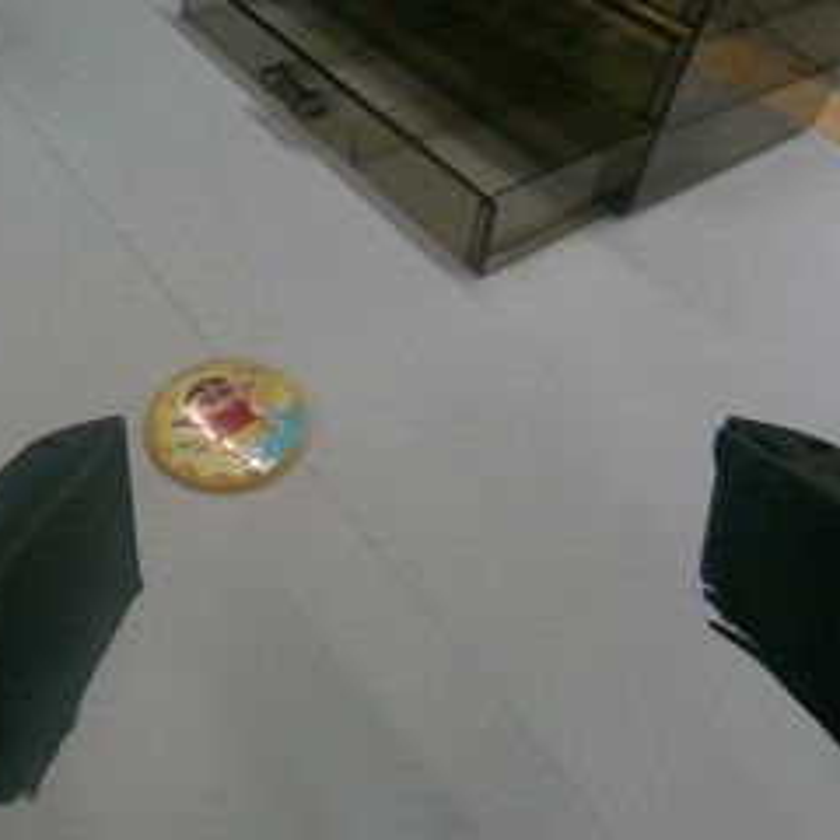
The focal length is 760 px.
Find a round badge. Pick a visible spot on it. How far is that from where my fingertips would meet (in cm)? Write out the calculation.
Where the fingertips would meet: pixel (412, 463), depth ≈ 11.2 cm
Round badge: pixel (225, 414), depth ≈ 21.3 cm
Ahead = object depth − fingertip depth = 21.3 − 11.2 = 10.1 cm
Right of the fingertips ≈ -4.4 cm
Down from the fingertips ≈ -0.8 cm
Total distance = √(ahead² + right² + down²) = √(10.1² + (-4.4)² + (-0.8)²) = 11.0 cm
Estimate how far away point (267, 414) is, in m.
0.214
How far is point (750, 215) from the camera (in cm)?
30.1
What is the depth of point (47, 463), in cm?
8.3
